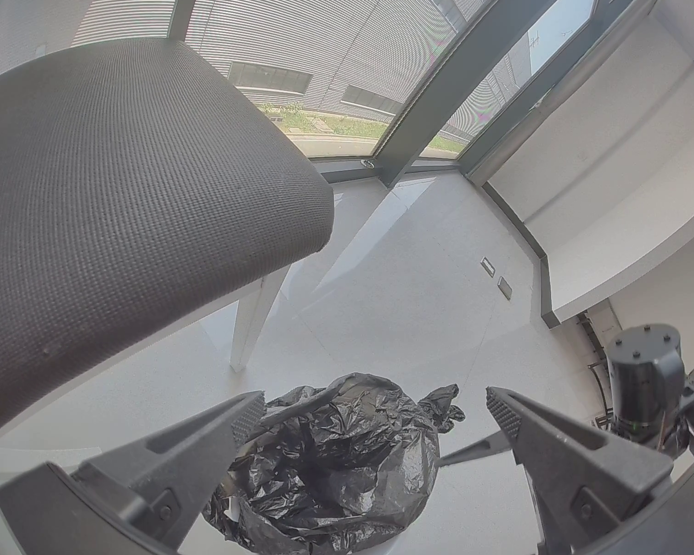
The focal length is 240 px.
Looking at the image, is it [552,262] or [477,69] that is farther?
[552,262]

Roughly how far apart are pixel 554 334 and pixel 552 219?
1397 millimetres

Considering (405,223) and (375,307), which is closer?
(375,307)

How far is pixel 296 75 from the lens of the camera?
0.518 m

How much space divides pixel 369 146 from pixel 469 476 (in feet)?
4.436

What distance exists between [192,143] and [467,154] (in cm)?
261.8

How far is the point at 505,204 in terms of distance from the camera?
7.325 ft

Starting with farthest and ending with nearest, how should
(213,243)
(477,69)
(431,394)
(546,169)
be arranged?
1. (546,169)
2. (477,69)
3. (431,394)
4. (213,243)

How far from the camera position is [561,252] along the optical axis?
1857 mm

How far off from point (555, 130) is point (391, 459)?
9.636 feet

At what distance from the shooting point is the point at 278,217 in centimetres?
11.6

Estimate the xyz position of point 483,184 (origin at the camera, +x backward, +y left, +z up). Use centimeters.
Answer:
(-229.9, -151.6, 104.8)

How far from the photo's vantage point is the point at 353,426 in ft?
0.850

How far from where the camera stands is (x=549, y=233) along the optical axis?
6.669 feet

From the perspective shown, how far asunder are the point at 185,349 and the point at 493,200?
289.2 centimetres

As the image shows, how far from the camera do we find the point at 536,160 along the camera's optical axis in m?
1.838

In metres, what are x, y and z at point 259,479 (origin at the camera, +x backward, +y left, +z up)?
(-0.189, 0.093, -0.203)

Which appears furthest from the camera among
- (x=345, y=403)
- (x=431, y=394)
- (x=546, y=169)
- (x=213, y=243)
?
(x=546, y=169)

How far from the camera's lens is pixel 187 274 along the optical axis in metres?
0.084

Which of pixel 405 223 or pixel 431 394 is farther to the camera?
pixel 405 223

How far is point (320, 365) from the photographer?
0.551 meters

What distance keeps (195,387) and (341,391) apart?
323 millimetres

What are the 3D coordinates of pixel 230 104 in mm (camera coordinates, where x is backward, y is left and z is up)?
(-143, 88, 126)
